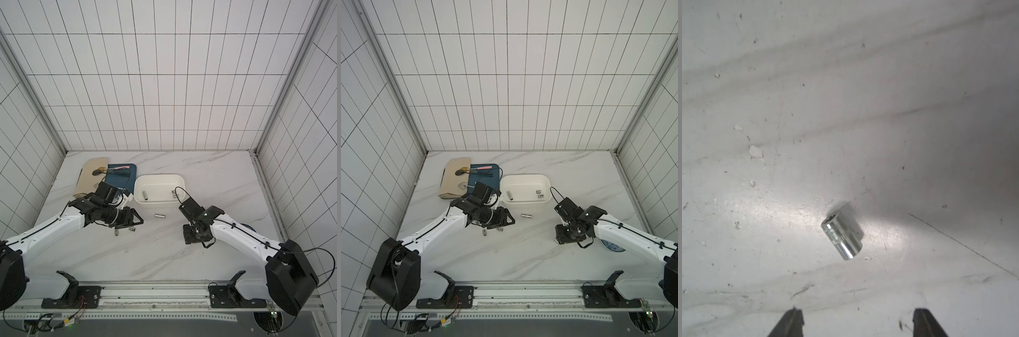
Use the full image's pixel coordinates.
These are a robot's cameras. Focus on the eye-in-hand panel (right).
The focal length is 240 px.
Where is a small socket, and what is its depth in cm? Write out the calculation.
Pixel: (843, 236)
Endpoints: (828, 216), (856, 255)
Apparent size = sqrt((856 - 828)^2 + (255 - 216)^2) = 48 px
Real size: about 2.7 cm
Depth = focal length * real size / apparent size = 240 * 2.7 / 48 = 13.5 cm
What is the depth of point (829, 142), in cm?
13.5
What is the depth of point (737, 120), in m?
0.137
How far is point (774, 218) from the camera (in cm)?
15.0
